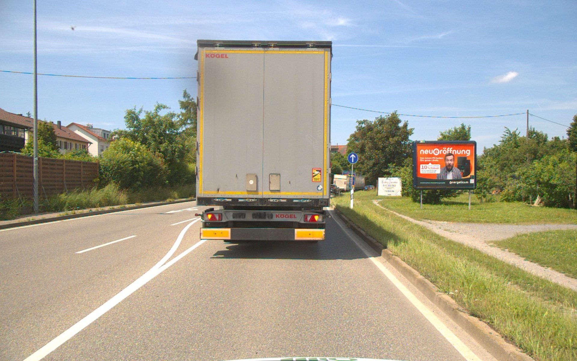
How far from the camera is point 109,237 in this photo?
1242 cm

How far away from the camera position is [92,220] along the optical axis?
17024mm

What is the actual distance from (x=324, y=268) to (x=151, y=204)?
18.1 metres

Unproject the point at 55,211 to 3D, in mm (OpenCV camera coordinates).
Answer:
(-9300, 1256, 18976)

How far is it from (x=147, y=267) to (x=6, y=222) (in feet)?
29.0

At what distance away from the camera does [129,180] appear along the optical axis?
2689 cm

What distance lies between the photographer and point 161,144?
34159 millimetres

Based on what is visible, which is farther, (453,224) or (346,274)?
(453,224)

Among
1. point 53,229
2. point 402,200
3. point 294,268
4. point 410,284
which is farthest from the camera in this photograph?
point 402,200

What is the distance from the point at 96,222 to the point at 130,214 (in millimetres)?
3877

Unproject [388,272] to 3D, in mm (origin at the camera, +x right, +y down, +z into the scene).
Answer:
(1582, 1499, 8055)

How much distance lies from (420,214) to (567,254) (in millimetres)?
14094

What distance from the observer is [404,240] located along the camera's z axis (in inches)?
405

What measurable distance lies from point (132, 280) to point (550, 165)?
3025 cm

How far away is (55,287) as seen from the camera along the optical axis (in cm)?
680

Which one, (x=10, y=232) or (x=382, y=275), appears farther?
(x=10, y=232)

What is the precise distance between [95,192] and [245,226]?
47.5 ft

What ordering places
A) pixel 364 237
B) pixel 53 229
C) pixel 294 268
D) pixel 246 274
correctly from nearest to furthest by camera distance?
pixel 246 274
pixel 294 268
pixel 364 237
pixel 53 229

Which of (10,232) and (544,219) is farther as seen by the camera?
(544,219)

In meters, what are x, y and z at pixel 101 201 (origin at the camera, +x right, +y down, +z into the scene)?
(-8.69, 1.01, 22.02)

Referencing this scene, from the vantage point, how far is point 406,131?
2044 inches

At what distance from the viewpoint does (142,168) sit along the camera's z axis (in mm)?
27323

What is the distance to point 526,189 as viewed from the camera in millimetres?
34074
